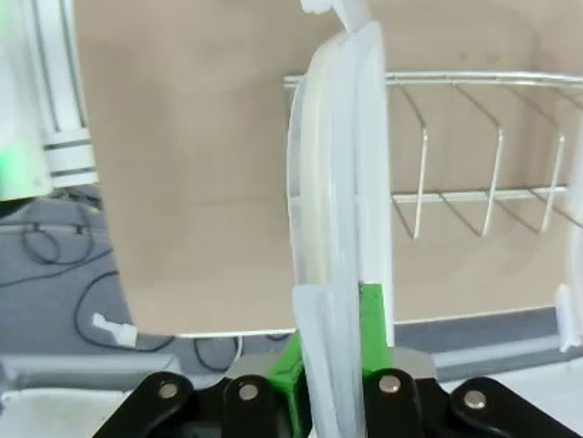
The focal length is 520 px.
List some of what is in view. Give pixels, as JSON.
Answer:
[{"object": "clear lid", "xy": [337, 209]}, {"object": "wire rack", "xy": [493, 179]}]

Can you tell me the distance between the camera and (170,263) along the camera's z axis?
40.2cm

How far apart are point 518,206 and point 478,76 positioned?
11.4 cm

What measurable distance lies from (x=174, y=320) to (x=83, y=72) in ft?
0.702

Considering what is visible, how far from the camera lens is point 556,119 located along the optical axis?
352 mm

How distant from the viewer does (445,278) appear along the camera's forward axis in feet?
1.367

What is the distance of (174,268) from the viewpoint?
0.404 m

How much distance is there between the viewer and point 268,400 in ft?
0.330

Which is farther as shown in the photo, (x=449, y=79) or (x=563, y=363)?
(x=563, y=363)

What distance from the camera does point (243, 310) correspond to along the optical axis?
1.391 feet

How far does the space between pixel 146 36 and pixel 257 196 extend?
13.8 centimetres

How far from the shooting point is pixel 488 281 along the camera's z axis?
41.9 centimetres

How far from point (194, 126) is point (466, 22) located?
0.200 m

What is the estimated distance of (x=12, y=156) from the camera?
0.485 m

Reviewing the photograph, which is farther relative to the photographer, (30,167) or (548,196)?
(30,167)

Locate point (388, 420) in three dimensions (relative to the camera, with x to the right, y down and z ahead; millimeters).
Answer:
(18, 38, 93)

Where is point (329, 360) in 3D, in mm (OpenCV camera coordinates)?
(8, 31, 111)

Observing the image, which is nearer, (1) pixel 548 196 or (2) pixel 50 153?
(1) pixel 548 196
